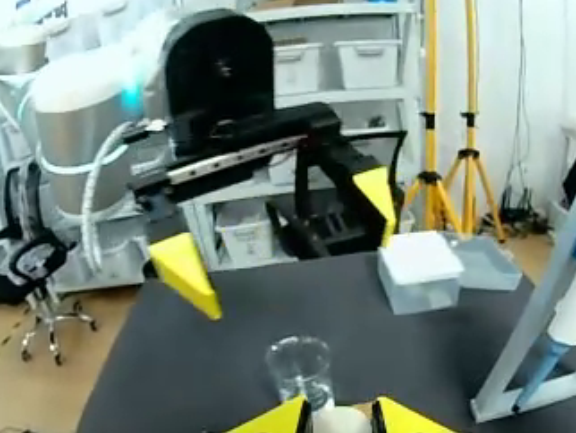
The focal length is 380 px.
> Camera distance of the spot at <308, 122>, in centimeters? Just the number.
22.8
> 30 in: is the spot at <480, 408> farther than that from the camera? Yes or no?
no
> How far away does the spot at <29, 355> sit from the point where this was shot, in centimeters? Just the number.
169.0
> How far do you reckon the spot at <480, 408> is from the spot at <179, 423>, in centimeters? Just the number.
34.4
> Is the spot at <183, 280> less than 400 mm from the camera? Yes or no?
yes
